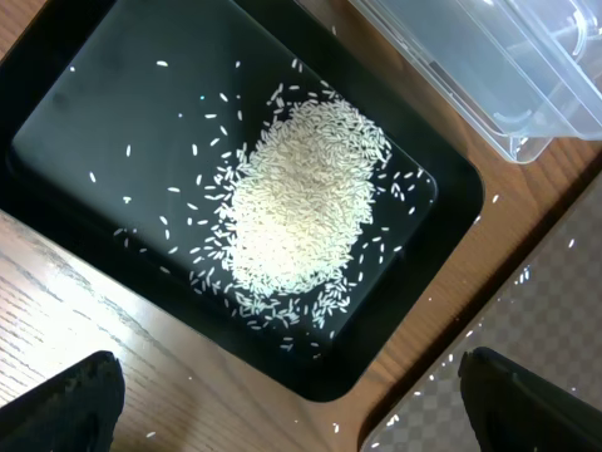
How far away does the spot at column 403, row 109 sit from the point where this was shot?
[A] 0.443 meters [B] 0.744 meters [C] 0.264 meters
C
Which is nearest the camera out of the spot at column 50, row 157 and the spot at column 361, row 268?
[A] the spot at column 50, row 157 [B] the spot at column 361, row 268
A
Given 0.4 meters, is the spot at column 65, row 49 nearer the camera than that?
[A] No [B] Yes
B
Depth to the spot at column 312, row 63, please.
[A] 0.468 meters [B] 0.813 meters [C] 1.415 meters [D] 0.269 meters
D
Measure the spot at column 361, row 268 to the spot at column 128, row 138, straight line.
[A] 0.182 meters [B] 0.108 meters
A
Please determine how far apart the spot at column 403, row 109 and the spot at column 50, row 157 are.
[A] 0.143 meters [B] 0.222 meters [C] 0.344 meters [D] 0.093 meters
B
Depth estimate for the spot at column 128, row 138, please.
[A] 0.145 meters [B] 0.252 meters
B
